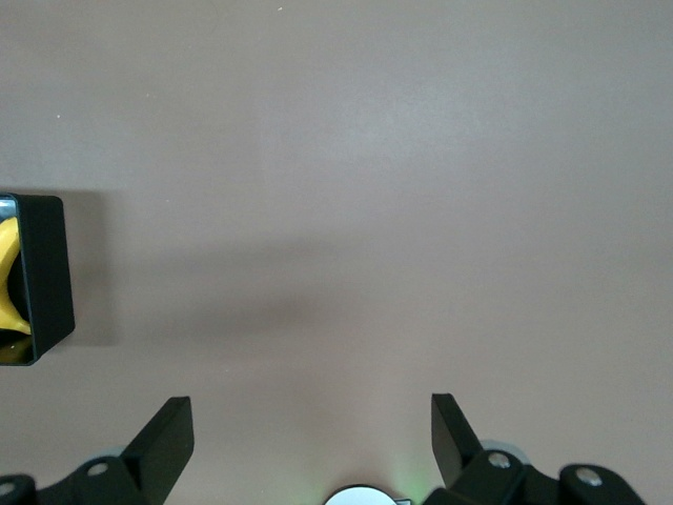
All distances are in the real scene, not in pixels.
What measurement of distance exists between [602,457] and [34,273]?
37.18 inches

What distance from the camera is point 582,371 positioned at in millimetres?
670

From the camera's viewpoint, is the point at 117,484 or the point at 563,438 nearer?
the point at 117,484

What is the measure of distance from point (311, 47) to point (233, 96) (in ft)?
0.43

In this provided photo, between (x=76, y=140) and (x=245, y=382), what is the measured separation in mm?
460

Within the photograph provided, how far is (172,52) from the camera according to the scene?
0.58 metres

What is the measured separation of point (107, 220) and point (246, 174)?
232mm

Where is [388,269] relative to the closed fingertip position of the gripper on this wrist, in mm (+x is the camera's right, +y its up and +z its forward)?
(88, 35, 476)

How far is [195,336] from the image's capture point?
668 mm

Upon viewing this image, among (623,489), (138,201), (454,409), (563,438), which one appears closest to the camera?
(623,489)

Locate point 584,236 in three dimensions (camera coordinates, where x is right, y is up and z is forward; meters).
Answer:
(0.379, 0.028, 0.625)

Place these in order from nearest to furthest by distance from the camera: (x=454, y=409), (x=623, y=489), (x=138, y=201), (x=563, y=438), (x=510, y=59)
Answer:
(x=623, y=489)
(x=454, y=409)
(x=510, y=59)
(x=138, y=201)
(x=563, y=438)

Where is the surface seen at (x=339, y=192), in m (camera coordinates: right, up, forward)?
(0.000, 0.094, 0.617)

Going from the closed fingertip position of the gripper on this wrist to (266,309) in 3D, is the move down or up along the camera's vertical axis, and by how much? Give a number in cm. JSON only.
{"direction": "down", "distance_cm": 3.0}

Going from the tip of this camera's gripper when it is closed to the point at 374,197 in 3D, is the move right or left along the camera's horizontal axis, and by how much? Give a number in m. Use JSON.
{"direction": "right", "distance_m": 0.065}

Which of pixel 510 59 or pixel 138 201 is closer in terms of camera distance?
pixel 510 59

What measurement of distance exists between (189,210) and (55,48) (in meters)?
0.29

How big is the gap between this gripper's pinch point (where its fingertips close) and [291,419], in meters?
0.58

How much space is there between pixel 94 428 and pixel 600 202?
917mm

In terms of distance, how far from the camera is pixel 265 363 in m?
0.68

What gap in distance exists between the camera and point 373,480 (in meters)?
0.72

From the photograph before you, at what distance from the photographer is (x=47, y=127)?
602mm

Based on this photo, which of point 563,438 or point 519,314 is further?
point 563,438

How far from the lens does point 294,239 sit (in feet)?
2.07

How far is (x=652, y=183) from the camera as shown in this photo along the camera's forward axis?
1.991 feet

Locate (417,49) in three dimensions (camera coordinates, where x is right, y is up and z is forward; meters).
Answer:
(0.112, 0.290, 0.574)

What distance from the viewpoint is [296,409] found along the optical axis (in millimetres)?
692
